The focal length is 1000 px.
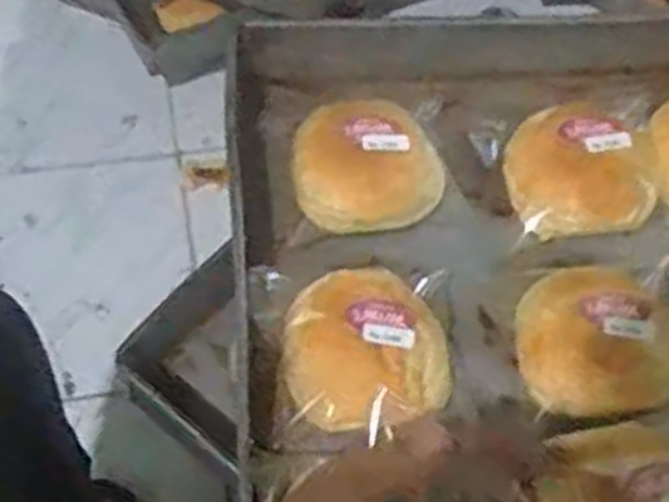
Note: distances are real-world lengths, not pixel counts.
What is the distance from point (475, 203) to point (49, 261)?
1.878 feet

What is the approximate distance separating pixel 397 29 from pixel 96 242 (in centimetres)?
52.1

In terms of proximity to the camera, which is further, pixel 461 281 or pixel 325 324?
pixel 461 281

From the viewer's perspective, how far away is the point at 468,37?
715 millimetres

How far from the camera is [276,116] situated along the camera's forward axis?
698 millimetres

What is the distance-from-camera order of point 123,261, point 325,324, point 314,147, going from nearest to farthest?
point 325,324
point 314,147
point 123,261

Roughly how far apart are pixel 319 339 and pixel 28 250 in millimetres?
608

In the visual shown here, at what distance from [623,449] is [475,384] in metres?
0.098

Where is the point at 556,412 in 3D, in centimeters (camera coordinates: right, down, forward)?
(12.4, 9.1, 56.6)

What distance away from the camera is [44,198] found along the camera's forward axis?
1104 millimetres

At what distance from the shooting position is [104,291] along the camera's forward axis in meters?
1.073

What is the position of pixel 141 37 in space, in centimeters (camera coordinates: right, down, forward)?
(-22.5, -24.9, 116.1)

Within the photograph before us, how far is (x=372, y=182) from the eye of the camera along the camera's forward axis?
617mm

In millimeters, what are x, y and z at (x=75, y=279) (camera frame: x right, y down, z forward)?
(-280, 30, 1073)

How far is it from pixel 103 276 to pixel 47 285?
0.198ft

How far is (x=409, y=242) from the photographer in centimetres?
66.2

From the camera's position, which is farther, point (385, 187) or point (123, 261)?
point (123, 261)

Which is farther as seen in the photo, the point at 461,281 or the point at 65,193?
the point at 65,193

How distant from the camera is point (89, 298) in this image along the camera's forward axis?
3.498 ft

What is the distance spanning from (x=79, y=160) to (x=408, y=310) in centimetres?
66.4

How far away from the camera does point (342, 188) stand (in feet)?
2.023

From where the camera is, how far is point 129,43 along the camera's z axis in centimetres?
117.7

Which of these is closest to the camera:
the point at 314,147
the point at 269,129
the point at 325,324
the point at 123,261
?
the point at 325,324
